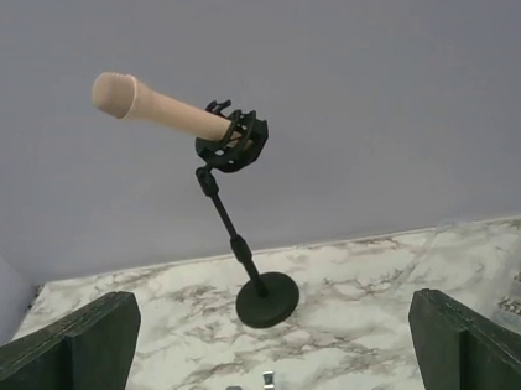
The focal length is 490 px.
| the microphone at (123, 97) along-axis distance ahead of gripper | 35 cm. |
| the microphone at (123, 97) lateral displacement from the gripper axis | Left by 17 cm. |
